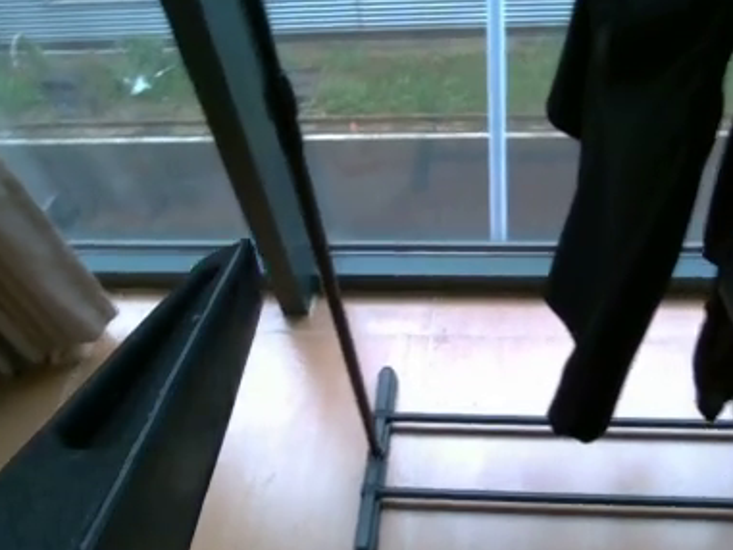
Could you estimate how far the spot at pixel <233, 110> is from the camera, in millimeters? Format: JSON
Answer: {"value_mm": 1041}
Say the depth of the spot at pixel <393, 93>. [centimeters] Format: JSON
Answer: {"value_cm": 119.9}
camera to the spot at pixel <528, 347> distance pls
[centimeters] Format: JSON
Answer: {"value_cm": 139.8}
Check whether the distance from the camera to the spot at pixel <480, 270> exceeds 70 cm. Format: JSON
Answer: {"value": true}
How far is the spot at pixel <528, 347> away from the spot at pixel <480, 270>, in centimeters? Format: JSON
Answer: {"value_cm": 22.1}
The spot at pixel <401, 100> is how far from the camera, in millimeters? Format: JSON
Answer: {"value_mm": 1211}
